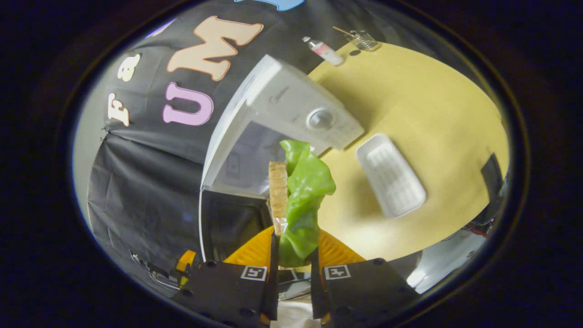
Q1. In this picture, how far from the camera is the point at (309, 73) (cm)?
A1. Somewhere near 54.3 centimetres.

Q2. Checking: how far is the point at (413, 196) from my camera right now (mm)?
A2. 187 millimetres.

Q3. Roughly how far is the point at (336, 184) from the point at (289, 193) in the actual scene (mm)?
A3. roughly 239 millimetres

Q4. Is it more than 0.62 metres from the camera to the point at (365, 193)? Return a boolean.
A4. false

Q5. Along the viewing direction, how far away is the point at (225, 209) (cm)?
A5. Estimated at 38.0 centimetres.

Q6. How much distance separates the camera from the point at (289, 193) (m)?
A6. That's 0.125 metres.

